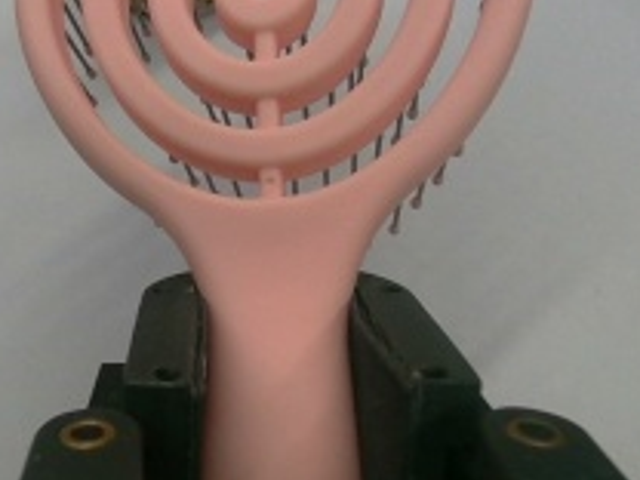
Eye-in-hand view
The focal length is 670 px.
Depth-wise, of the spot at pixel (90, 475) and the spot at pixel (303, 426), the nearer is the spot at pixel (90, 475).
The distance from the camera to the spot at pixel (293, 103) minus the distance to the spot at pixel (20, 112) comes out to -13 cm.
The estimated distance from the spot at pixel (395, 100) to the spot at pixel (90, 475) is 6 cm.
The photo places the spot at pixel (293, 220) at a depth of 8 cm.
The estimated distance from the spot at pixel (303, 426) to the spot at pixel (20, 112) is 18 cm.
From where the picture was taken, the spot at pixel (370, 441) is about 8 cm away.
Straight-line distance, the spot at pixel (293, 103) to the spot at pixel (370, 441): 4 cm.
